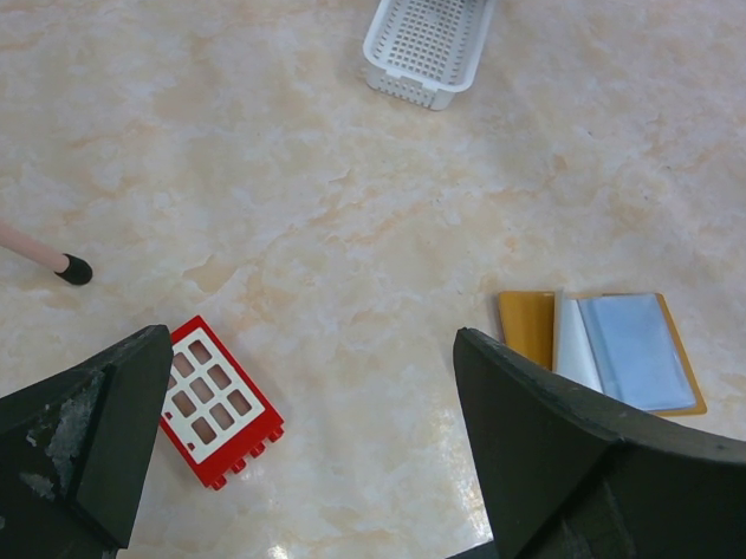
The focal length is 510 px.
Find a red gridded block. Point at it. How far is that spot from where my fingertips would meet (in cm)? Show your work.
Where the fingertips would meet: at (308, 342), depth ≈ 14.9 cm
Red gridded block: at (221, 420), depth ≈ 33.1 cm
Ahead = object depth - fingertip depth = 33.1 - 14.9 = 18.2 cm
Right of the fingertips ≈ -5.6 cm
Down from the fingertips ≈ 7.4 cm
Straight-line distance = √(ahead² + right² + down²) = √(18.2² + (-5.6)² + 7.4²) = 20.4 cm
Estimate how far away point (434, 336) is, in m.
0.406
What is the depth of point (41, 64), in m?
0.470
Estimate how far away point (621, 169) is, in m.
0.498
